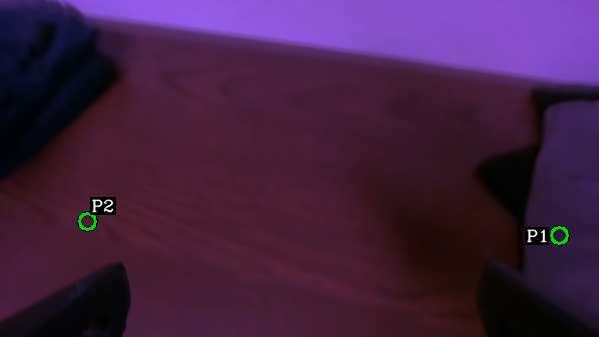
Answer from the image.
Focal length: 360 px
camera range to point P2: 41.3 centimeters
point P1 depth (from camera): 35.5 centimeters
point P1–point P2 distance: 51.3 centimeters
